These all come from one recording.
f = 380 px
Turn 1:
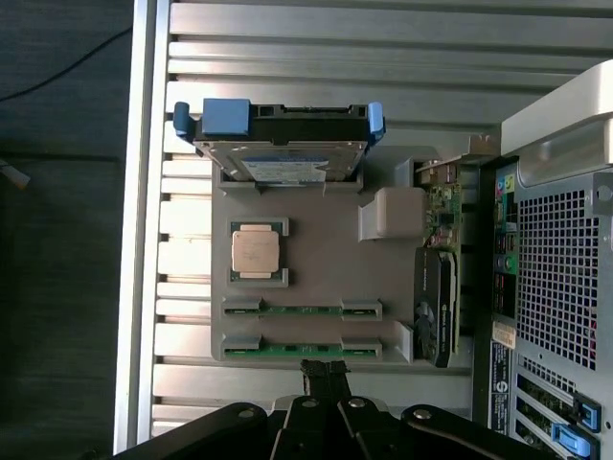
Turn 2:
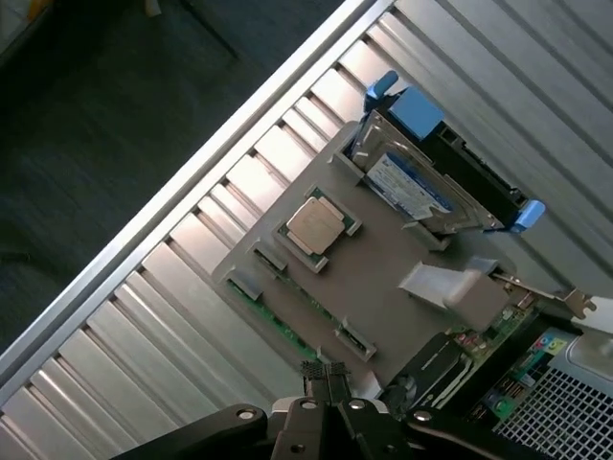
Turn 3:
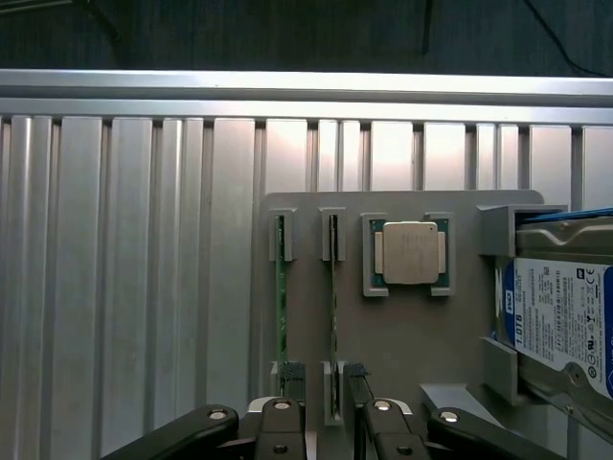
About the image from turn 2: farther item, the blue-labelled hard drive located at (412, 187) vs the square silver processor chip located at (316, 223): The square silver processor chip.
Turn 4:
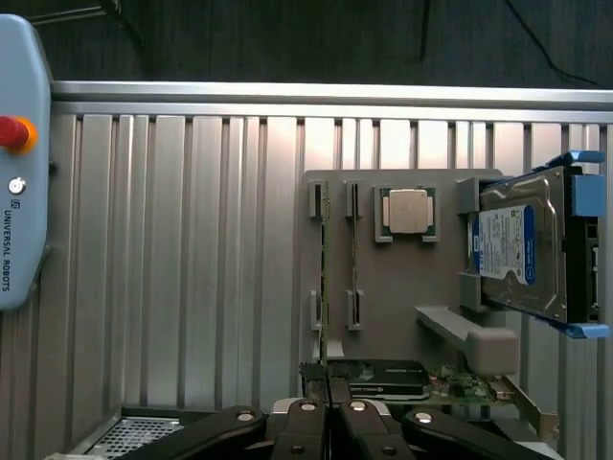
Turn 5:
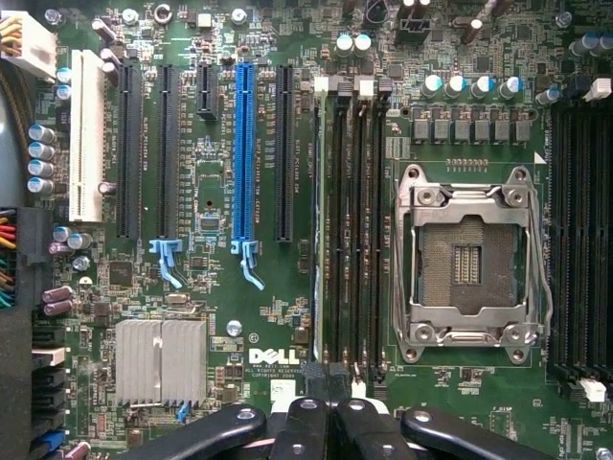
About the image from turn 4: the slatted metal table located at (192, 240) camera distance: 39.7 cm.
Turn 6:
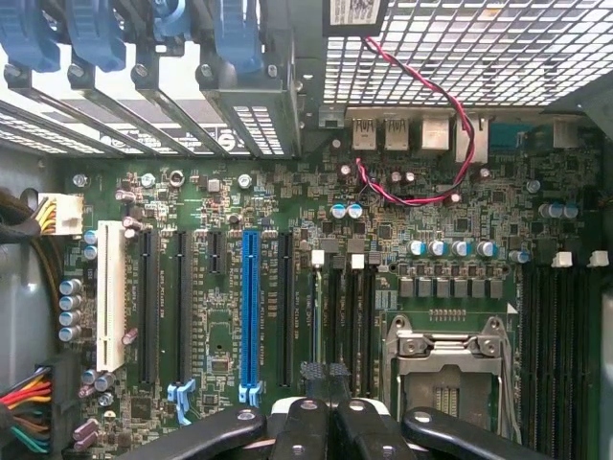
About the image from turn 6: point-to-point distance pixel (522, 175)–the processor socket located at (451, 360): 11.8 cm.
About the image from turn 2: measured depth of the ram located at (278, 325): 34.2 cm.
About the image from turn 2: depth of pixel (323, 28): 37.4 cm.
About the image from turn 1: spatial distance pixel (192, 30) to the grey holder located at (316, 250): 25.4 cm.
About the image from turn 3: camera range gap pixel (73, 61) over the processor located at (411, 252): 89.2 cm.
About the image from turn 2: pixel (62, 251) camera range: 122.1 cm.
